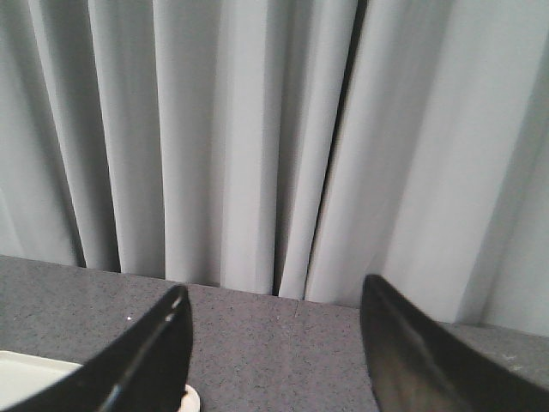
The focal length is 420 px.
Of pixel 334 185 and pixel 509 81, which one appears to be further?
pixel 334 185

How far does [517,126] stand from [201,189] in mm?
444

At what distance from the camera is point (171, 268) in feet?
2.342

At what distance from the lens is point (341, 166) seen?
0.580m

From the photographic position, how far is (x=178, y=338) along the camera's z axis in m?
0.095

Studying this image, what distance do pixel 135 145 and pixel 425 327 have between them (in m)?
0.634

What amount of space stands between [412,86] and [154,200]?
1.437 ft

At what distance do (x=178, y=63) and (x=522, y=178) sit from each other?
48.3 centimetres

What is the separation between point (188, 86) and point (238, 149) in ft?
0.366

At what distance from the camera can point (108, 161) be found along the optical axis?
25.65 inches

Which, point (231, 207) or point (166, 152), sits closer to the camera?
point (166, 152)

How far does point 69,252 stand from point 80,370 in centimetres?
74.9

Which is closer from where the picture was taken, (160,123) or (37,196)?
(160,123)

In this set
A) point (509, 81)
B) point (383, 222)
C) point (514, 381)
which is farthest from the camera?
point (383, 222)

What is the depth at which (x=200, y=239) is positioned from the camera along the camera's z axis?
0.708 metres

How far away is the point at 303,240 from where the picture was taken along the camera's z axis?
2.105ft

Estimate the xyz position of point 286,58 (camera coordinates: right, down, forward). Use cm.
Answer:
(2.0, -17.9, 55.3)

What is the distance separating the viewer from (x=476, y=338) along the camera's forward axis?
62.9 cm

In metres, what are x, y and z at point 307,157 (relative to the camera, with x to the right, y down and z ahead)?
(0.049, -0.053, 0.582)

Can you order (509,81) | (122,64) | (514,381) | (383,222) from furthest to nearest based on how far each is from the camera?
1. (383,222)
2. (122,64)
3. (509,81)
4. (514,381)

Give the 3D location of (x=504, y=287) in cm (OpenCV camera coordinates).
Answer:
(36.0, 14.2, 65.9)

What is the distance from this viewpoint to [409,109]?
0.564 m

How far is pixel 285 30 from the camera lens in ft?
1.742
